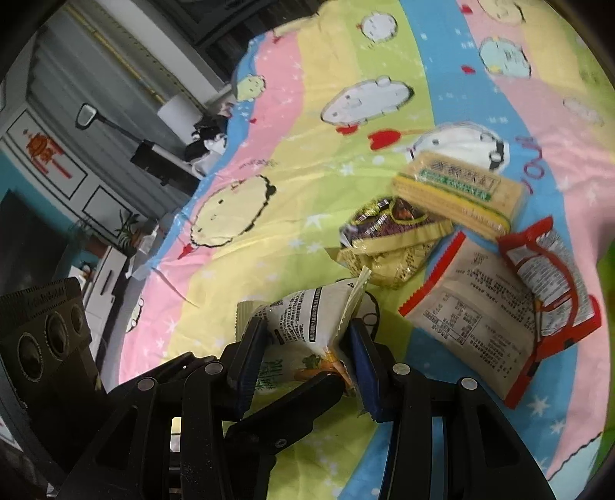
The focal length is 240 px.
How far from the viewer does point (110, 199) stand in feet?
5.282

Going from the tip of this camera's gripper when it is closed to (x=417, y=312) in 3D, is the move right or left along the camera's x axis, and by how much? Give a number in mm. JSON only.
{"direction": "right", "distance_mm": 63}

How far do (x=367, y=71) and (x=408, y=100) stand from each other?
5.56 inches

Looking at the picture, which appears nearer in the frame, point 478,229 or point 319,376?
point 319,376

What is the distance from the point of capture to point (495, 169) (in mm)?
144

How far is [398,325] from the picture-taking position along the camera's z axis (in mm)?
134

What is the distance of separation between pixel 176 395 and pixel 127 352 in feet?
1.031

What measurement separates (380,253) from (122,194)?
238.9 cm

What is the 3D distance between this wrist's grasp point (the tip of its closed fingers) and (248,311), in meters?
0.039

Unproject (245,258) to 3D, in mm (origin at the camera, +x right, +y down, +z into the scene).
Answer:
(-62, -5, 242)

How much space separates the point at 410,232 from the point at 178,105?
110.7cm

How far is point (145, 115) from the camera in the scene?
93.2 cm

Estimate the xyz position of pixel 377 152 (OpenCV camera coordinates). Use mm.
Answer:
(76, -118, 226)

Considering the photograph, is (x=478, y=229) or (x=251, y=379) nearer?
(x=251, y=379)

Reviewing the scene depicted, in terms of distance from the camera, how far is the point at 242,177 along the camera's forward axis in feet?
1.142

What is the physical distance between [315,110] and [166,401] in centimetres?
45.3

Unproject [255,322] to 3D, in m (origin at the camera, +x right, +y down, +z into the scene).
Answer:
(-0.025, 0.029, 0.112)

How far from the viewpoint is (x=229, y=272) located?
0.798 ft

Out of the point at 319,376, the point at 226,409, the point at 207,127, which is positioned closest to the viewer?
the point at 226,409

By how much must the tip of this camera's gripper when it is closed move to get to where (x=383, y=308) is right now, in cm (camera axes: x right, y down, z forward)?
(4.9, -0.7, 1.6)

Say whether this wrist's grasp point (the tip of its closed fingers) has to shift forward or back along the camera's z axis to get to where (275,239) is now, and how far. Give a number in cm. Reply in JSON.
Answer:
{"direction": "forward", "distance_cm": 10.5}

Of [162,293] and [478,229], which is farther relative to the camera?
[162,293]

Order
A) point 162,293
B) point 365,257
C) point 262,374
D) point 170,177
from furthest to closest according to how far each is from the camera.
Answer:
point 170,177, point 162,293, point 365,257, point 262,374

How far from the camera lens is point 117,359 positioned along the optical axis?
120.0 cm

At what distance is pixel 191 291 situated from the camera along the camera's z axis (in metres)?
0.253

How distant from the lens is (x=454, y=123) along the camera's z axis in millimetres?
193

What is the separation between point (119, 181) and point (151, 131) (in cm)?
82.5
